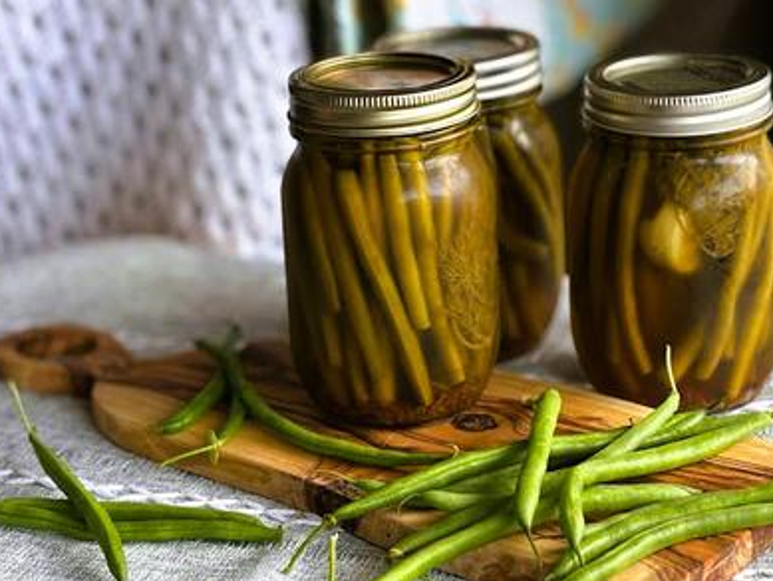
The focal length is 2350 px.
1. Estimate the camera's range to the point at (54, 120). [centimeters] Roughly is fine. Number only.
120
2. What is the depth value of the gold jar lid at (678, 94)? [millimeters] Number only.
877
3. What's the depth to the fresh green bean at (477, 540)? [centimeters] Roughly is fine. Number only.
82
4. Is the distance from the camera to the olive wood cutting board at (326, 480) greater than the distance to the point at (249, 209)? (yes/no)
no
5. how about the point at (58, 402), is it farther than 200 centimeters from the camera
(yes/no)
no
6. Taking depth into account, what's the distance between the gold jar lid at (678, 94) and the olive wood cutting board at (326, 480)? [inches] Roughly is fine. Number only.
8
